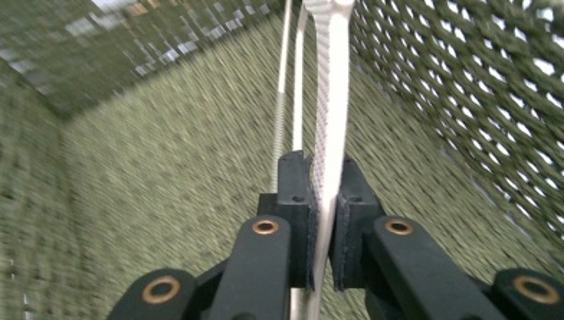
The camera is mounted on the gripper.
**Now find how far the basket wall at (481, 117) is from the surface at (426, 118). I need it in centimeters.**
4.6

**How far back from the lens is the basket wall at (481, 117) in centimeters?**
17.5

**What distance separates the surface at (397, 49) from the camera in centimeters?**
21.0

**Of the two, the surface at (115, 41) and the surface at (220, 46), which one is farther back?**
surface at (220, 46)

